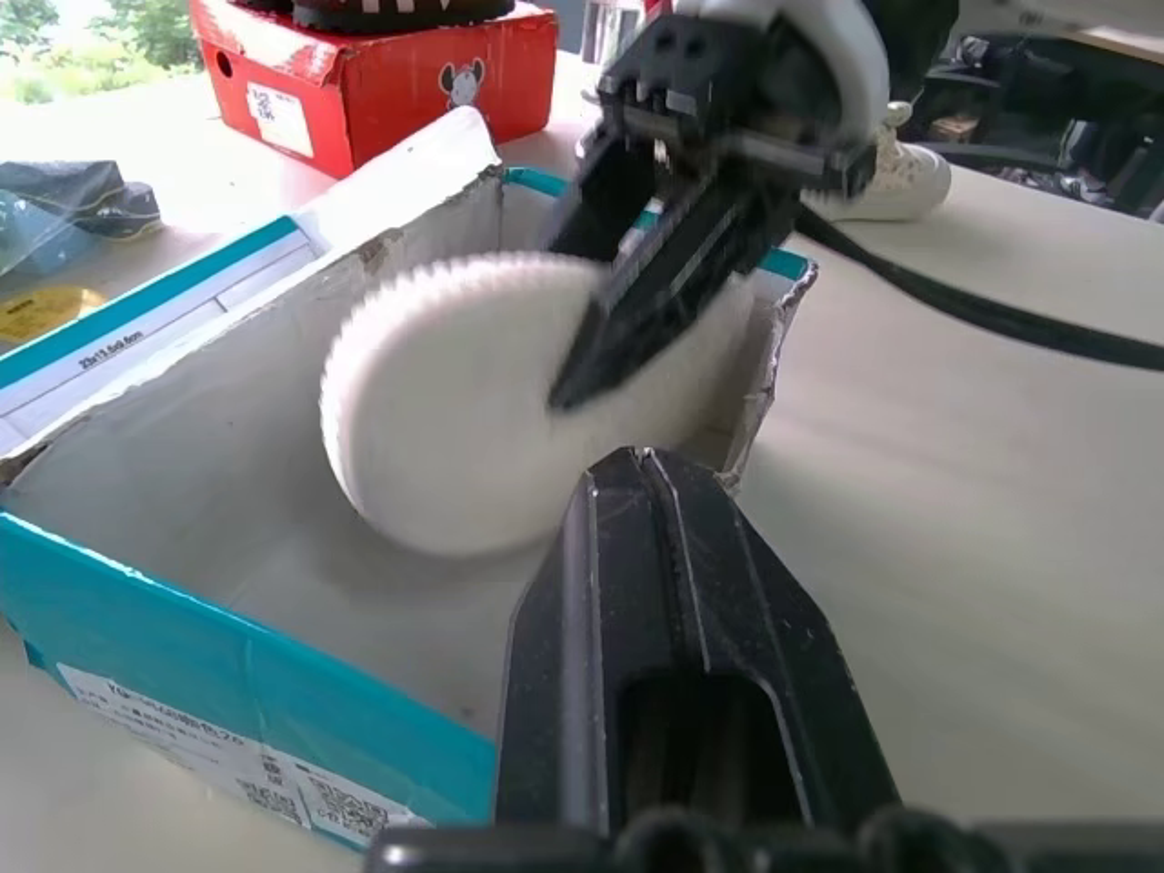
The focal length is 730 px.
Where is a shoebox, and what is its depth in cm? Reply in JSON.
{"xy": [330, 99], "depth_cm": 43.0}
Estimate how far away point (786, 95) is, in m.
0.160
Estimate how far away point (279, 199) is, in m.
0.432
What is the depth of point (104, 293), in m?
0.340
